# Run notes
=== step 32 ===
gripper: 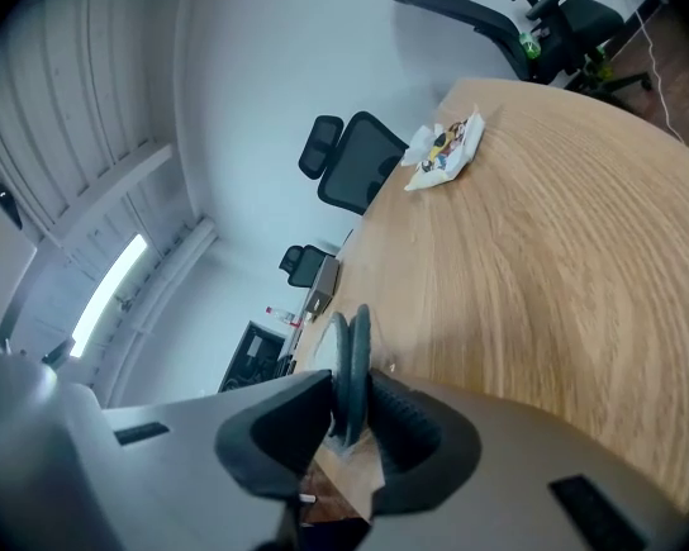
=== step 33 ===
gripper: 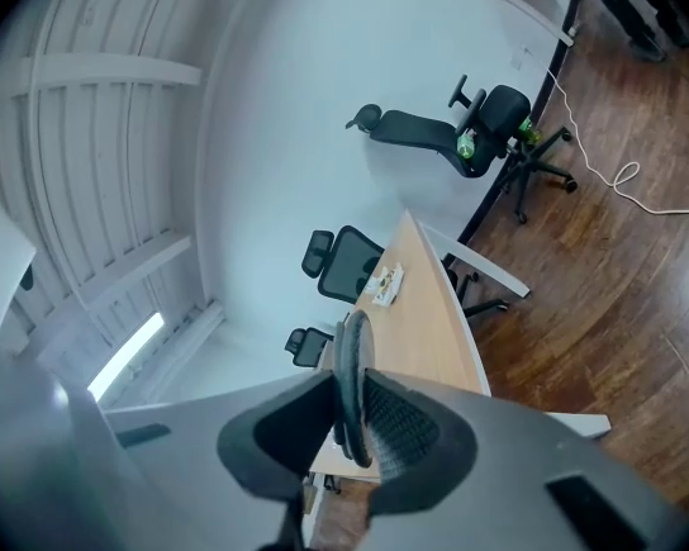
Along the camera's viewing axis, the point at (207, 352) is 2.62m out.
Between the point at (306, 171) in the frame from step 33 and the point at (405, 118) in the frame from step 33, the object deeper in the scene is the point at (306, 171) in the frame from step 33.
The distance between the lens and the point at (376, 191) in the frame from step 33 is 1.48m.
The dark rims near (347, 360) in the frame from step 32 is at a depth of 0.10m.
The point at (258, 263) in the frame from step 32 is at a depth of 2.77m.
